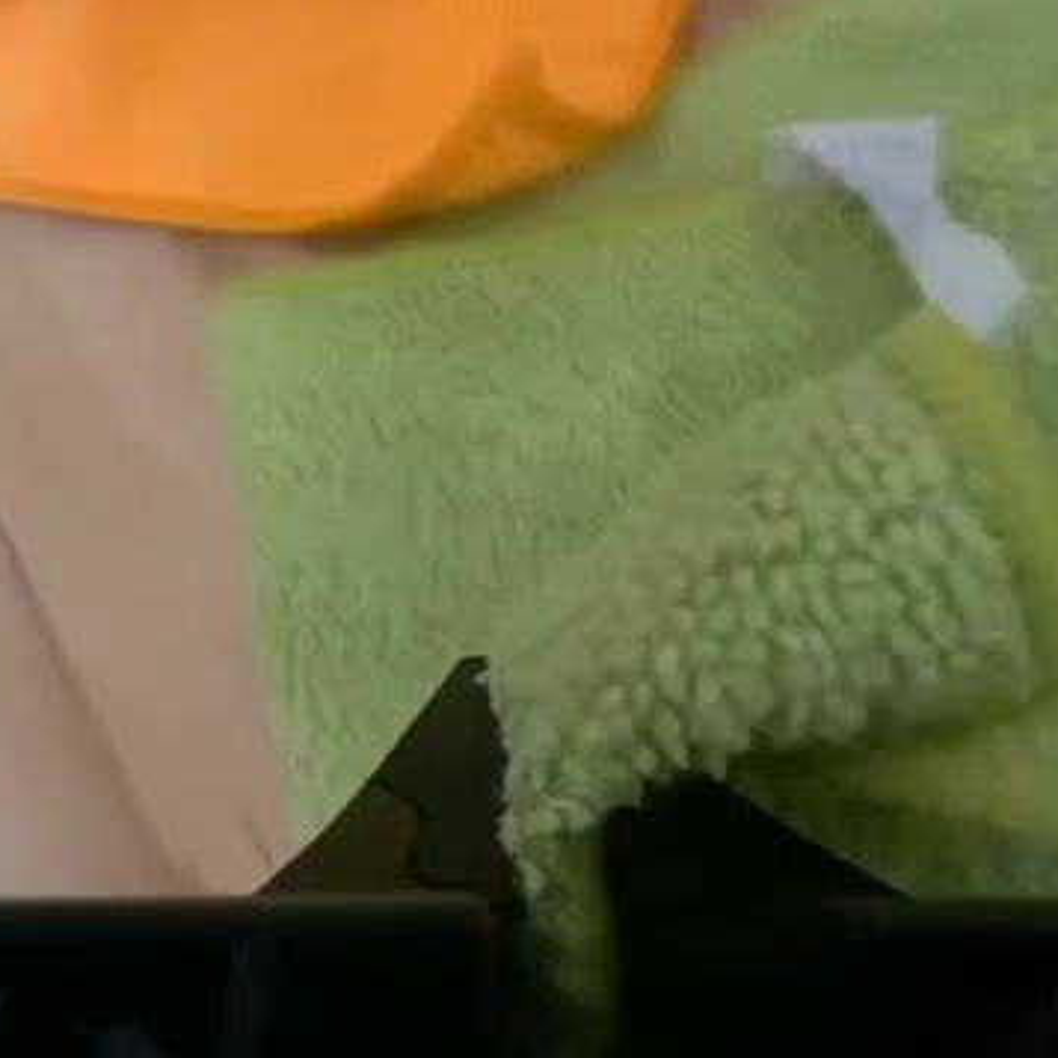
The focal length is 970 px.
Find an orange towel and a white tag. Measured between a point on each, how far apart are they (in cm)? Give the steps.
Orange towel: pixel (253, 111), depth ≈ 16.6 cm
White tag: pixel (878, 155), depth ≈ 11.8 cm
Offset across the image ≈ 9.0 cm
Depth offset = 16.6 − 11.8 = 4.8 cm
Straight-line distance = √(offset across the image² + depth offset²) = √(9.0² + 4.8²) = 10.2 cm
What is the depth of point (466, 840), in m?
0.067
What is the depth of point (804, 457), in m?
0.101
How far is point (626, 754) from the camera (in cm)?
8.1
